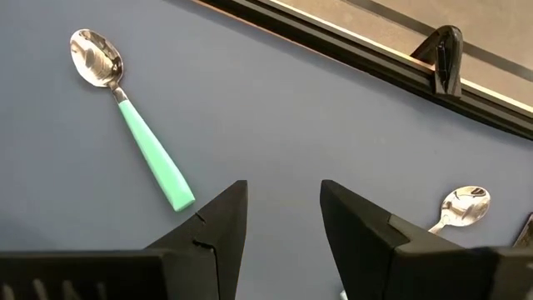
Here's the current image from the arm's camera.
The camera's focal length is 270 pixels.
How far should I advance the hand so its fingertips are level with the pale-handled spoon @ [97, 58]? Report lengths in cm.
around 16.7 cm
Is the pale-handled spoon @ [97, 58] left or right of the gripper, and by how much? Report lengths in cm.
left 16.8 cm
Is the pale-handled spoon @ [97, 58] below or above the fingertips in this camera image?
above
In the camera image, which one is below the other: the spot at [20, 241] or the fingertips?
the spot at [20, 241]
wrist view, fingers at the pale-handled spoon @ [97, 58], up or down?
up
